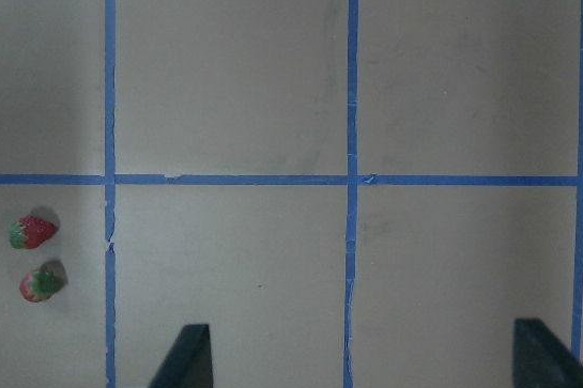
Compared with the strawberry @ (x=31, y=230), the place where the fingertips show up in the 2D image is lower.
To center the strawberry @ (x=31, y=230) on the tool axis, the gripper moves 11.6 inches left and 1.9 inches down.
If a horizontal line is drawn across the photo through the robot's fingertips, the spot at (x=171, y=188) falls above it.
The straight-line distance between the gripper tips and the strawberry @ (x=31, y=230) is 17.0 inches.
